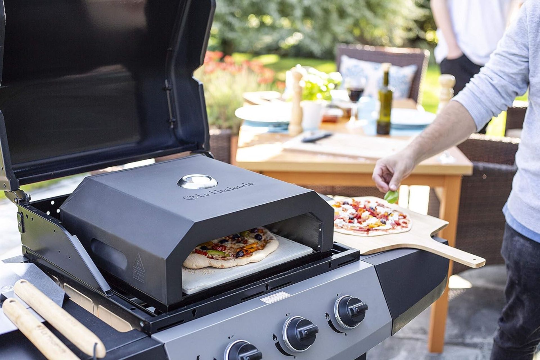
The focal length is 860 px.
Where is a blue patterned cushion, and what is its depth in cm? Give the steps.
Location: (376, 76)
Edge pixels: (339, 68), (411, 83)
Apparent size = √((411 − 339)² + (83 − 68)²) = 74 px
Actual size ≈ 40.8 cm
Depth = focal length × actual size ÷ apparent size = 860 × 40.8 ÷ 74 = 474.2 cm
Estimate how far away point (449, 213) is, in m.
2.92
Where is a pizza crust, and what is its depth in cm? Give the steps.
Location: (235, 261)
Edge pixels: (185, 266), (278, 245)
Apparent size = √((278 − 185)² + (266 − 245)²) = 95 px
Actual size ≈ 18.8 cm
Depth = focal length × actual size ÷ apparent size = 860 × 18.8 ÷ 95 = 170.2 cm
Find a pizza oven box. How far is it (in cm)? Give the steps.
Location: (183, 217)
Edge pixels: (67, 227), (328, 206)
Apparent size = √((328 − 67)² + (227 − 206)²) = 262 px
Actual size ≈ 50.0 cm
Depth = focal length × actual size ÷ apparent size = 860 × 50.0 ÷ 262 = 164.1 cm
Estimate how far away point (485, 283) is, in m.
3.87
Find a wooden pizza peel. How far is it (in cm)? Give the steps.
Location: (409, 238)
Edge pixels: (333, 232), (485, 259)
Apparent size = √((485 − 333)² + (259 − 232)²) = 154 px
Actual size ≈ 34.3 cm
Depth = focal length × actual size ÷ apparent size = 860 × 34.3 ÷ 154 = 191.5 cm
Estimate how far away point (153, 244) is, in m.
1.53
